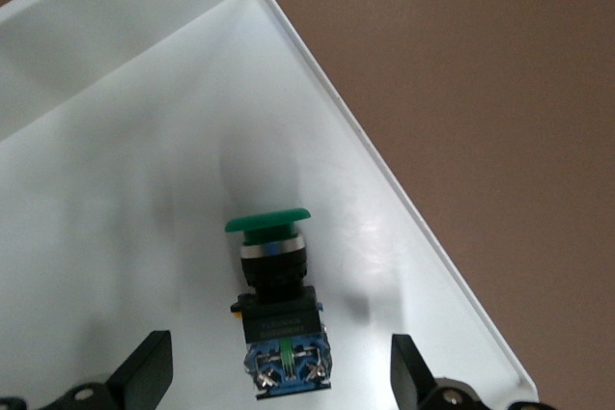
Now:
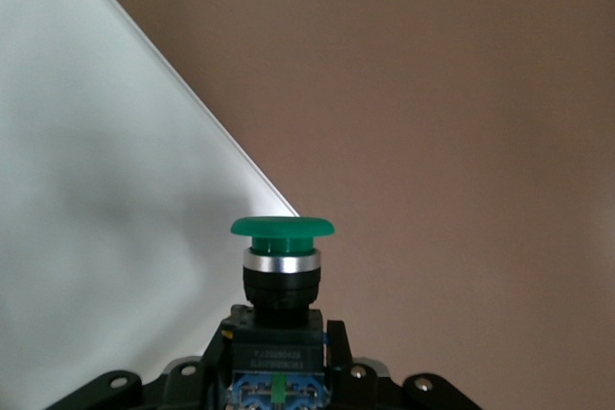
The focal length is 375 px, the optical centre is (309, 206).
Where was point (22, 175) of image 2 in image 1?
[170, 257]
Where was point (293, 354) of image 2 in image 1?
moved
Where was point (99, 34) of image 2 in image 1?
[282, 92]
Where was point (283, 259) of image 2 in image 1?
moved
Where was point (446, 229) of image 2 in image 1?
out of view
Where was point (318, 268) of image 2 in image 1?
moved
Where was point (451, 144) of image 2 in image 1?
out of view
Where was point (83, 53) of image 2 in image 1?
[260, 115]
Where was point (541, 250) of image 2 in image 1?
out of view
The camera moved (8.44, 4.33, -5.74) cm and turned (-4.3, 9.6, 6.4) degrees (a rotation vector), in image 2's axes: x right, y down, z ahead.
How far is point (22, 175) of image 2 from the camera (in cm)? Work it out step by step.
Match in image 1: (170, 257)
Lens distortion: small
With the camera's turn undone = (170, 257) rotated by (4.3, -9.6, -6.4) degrees = (101, 251)
Parallax in x = 101 - 22 = 79 px
Pixels from centre = 101 - 309 = -208 px
Depth = (focal length · move right - pixels from centre · move ahead) / parallax = (375 · 8.44 - (-208) · (-5.74)) / 79 = (3165 - 1193.92) / 79 = 1971.08 / 79 = 25.0 cm
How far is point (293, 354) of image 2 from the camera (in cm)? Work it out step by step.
Match in image 1: it moved, so can't triangulate
Depth by eye ≈ 13.5 cm
